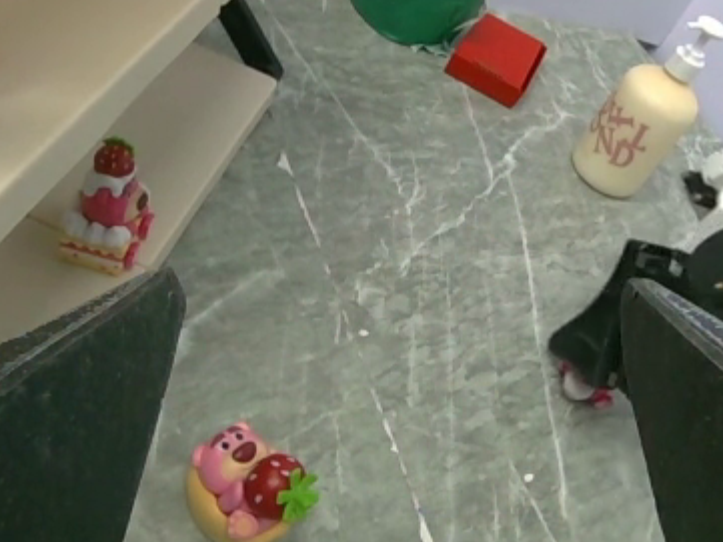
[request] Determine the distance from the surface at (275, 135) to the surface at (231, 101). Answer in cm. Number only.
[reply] 5.0
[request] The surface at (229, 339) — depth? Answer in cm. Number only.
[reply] 50.1
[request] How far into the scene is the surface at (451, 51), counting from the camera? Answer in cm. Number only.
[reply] 82.6
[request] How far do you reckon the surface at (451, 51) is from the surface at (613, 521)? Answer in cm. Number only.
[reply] 51.3
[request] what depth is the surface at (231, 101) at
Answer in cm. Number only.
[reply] 60.6
